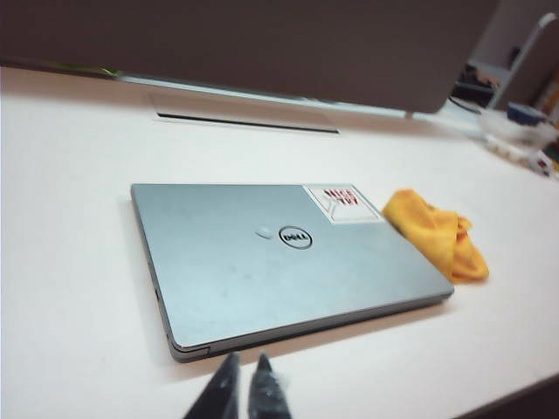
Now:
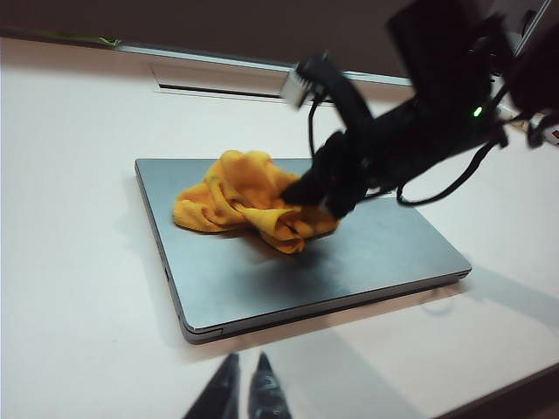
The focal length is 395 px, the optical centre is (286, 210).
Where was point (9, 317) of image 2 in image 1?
[4, 334]
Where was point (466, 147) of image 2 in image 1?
moved
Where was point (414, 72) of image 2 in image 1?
moved
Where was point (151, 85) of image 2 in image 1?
[150, 114]
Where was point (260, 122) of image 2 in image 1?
[254, 149]
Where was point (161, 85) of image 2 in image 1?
[160, 115]
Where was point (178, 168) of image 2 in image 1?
[172, 192]
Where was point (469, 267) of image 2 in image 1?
[451, 288]
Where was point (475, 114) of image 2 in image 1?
moved
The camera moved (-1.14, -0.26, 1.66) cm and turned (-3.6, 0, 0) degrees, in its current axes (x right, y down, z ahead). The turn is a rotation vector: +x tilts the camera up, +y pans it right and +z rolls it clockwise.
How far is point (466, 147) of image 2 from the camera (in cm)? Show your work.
Match in image 1: it moved, so can't triangulate
Depth by eye ≈ 29.6 cm
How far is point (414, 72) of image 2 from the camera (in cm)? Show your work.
Match in image 1: it moved, so can't triangulate
Depth by eye ≈ 28.7 cm
